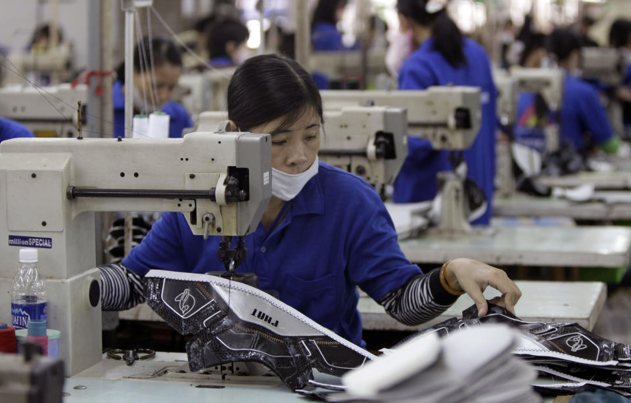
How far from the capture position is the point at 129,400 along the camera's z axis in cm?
158

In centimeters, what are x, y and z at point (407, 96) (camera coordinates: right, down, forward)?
(35, -39, 331)

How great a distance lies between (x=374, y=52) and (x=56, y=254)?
5.74 metres

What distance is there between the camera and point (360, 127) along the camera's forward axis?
2.82 metres

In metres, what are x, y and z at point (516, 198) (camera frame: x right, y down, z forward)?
(1.10, -0.02, 4.85)

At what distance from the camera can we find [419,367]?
3.31 feet

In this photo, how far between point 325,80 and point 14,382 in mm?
4672

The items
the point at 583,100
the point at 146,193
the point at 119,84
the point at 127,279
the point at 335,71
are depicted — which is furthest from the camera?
the point at 335,71

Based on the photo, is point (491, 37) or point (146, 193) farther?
point (491, 37)

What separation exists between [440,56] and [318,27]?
411cm

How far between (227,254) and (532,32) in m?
6.66

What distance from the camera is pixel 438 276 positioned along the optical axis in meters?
1.85

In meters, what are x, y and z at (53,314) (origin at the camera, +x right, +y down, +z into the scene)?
(-0.52, 0.22, 1.75)

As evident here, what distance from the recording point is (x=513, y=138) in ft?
16.5

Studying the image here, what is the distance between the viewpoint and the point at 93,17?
2641 mm

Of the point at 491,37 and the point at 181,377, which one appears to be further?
the point at 491,37

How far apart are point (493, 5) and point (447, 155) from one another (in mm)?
8035

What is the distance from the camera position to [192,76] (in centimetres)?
545

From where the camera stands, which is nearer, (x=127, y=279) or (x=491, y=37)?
(x=127, y=279)

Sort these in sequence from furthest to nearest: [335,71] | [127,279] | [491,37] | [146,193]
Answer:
[491,37]
[335,71]
[127,279]
[146,193]

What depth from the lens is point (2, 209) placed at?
1763 mm

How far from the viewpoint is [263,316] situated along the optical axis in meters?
1.73

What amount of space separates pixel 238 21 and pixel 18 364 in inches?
255
